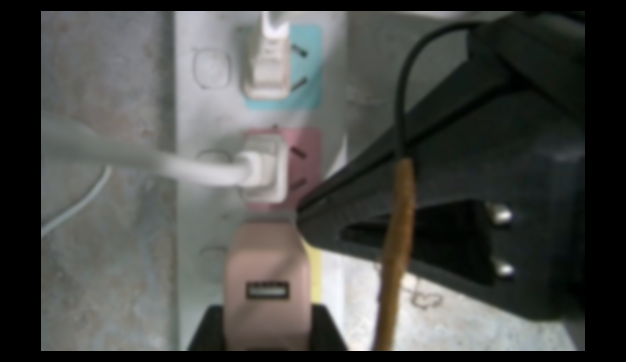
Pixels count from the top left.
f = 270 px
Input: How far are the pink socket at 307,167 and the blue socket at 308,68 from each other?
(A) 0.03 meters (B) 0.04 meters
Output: B
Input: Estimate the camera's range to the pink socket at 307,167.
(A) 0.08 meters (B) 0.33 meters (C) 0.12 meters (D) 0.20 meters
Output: C
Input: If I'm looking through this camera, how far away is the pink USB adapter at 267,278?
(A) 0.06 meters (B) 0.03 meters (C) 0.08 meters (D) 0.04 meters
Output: C
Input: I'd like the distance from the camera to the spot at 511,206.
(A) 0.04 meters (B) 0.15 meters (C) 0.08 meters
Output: C
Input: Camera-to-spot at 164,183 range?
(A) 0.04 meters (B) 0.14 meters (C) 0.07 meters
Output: B
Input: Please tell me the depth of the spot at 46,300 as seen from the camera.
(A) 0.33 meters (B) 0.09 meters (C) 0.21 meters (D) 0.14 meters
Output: D
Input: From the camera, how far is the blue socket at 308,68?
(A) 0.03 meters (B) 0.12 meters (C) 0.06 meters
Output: B
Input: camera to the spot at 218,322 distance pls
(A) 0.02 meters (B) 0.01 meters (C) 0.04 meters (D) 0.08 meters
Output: D
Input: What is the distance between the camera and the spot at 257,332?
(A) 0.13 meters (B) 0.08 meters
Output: B
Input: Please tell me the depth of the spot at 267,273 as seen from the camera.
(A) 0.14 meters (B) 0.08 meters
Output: B
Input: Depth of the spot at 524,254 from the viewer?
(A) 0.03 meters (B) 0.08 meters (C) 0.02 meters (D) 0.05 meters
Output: B
